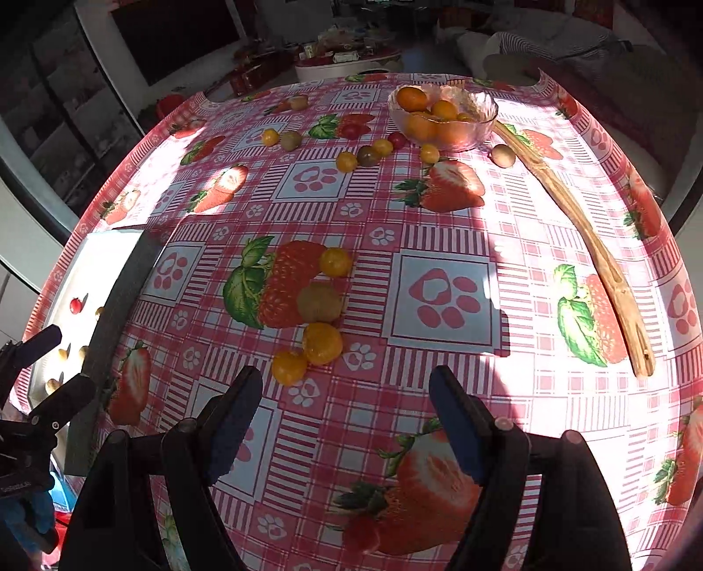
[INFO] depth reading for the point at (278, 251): 21 centimeters
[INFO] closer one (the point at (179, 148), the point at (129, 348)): the point at (129, 348)
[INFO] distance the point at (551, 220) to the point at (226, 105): 67 centimeters
